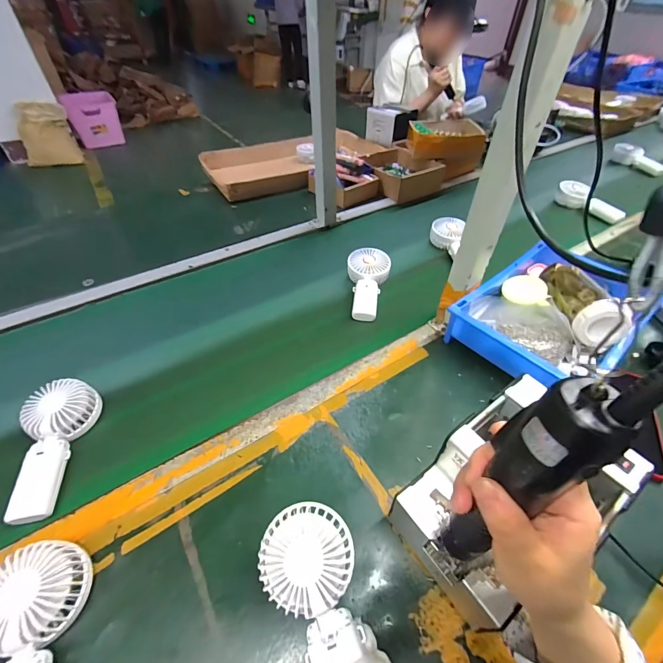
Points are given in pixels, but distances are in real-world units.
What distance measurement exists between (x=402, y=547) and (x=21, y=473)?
0.465 metres

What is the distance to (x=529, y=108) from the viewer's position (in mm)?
360

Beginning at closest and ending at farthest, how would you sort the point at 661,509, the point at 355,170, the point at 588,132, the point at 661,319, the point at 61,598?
1. the point at 61,598
2. the point at 661,509
3. the point at 661,319
4. the point at 355,170
5. the point at 588,132

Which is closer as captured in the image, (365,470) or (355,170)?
(365,470)

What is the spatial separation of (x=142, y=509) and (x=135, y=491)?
2.9 cm

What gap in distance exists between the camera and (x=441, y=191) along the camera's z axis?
1.012 meters

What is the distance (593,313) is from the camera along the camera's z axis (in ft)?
1.504

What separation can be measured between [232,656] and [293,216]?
834mm

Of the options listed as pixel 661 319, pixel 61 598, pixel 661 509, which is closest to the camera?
pixel 61 598

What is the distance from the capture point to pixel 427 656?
31.7 centimetres

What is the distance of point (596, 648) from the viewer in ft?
0.698

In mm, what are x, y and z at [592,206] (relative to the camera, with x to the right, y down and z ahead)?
(717, -344, 922)

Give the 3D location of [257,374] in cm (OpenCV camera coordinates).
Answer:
(-12.8, 7.5, 58.2)

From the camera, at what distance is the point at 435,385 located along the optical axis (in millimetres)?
530

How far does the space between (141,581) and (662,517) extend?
584 mm

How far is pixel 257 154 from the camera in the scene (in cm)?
111.9

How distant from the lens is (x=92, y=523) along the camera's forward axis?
387mm

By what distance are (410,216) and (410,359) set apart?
474mm

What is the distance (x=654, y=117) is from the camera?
4.556 feet

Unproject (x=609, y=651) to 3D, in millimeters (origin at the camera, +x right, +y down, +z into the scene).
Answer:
(180, 207, 217)

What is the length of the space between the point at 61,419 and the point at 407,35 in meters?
1.633

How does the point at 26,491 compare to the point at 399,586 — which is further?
the point at 26,491

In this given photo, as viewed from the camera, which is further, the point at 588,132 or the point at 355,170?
the point at 588,132
